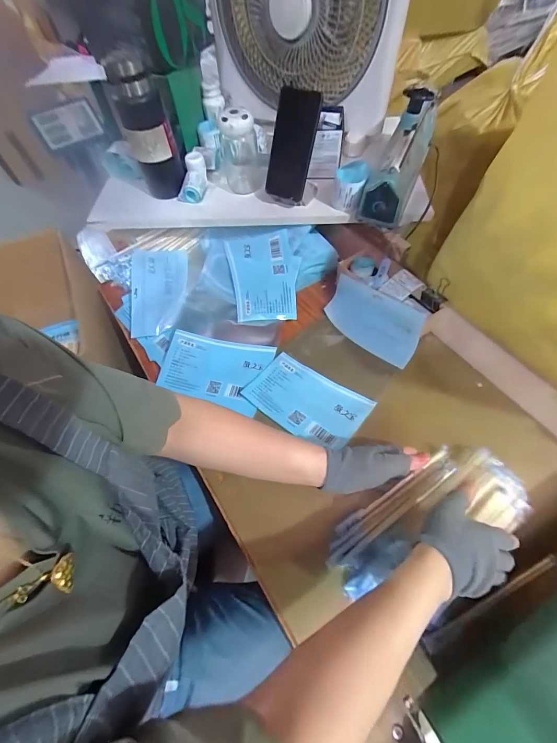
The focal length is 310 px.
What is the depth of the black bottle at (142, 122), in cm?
57.6
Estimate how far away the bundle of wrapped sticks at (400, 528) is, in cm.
42.5
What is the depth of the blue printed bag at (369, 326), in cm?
59.0
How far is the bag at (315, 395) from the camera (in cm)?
54.5
